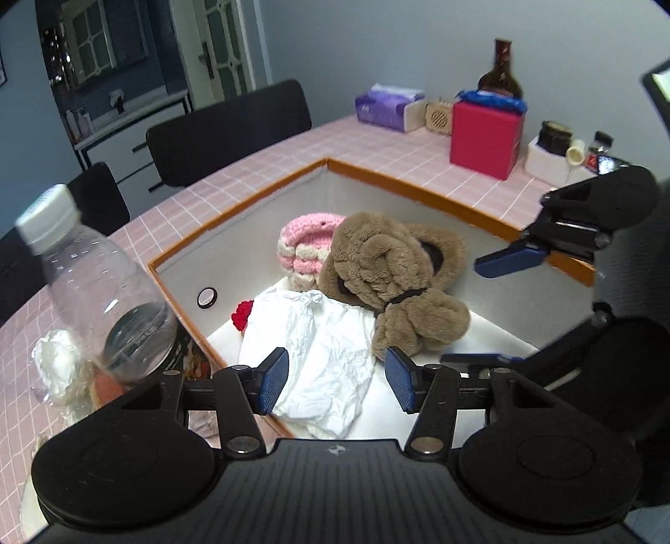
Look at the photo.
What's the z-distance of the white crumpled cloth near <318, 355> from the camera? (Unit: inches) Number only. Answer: 9.2
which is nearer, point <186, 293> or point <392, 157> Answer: point <186, 293>
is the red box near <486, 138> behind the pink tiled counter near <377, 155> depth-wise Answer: no
